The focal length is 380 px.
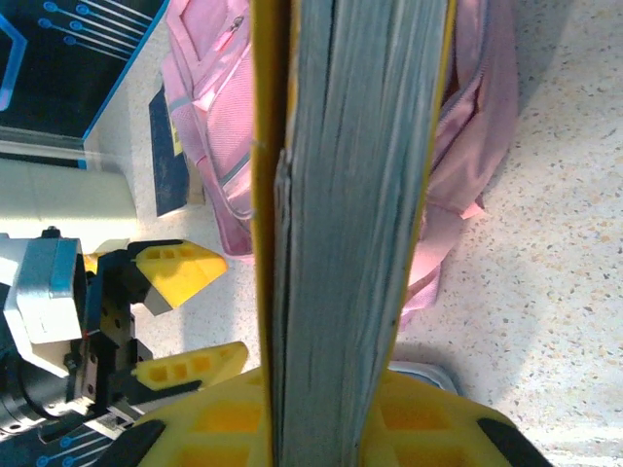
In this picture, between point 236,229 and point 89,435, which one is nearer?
point 236,229

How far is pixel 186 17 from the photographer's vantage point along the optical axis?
44.5cm

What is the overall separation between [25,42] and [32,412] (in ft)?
2.178

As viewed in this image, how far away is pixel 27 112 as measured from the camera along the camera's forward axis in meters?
0.782

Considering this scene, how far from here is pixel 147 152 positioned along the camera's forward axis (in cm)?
64.4

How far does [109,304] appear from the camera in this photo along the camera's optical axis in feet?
0.826

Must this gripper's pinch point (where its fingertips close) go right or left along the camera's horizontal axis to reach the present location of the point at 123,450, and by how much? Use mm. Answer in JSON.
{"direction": "left", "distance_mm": 29}

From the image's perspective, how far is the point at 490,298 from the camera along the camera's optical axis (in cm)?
27.6

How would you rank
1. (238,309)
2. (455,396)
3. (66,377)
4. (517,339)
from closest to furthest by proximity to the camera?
(455,396) < (66,377) < (517,339) < (238,309)

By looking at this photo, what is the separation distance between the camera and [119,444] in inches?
2.27

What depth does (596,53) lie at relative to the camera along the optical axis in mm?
230

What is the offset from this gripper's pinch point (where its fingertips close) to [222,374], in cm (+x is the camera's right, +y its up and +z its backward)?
(-5.4, -4.5, -12.8)

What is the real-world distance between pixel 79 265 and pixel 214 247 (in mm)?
309

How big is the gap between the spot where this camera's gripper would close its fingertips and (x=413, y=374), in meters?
0.228

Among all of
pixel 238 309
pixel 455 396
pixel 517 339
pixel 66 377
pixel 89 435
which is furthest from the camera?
pixel 89 435

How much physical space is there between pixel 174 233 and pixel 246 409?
555mm

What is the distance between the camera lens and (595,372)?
23.4 centimetres

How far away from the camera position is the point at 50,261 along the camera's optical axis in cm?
18.8

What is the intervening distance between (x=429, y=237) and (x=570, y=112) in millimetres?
118

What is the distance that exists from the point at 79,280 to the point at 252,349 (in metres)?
0.288

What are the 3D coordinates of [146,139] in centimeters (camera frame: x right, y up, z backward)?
(-28.4, 16.7, -64.6)

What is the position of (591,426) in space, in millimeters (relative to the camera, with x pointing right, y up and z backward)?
(174, -118, -236)

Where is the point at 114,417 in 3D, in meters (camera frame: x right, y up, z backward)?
(-0.115, -0.105, -0.219)

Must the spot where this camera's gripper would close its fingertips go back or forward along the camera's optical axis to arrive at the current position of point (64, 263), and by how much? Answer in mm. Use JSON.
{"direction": "forward", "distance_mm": 96}

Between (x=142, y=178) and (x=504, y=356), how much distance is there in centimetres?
61.1

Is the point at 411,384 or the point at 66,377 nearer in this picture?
the point at 411,384
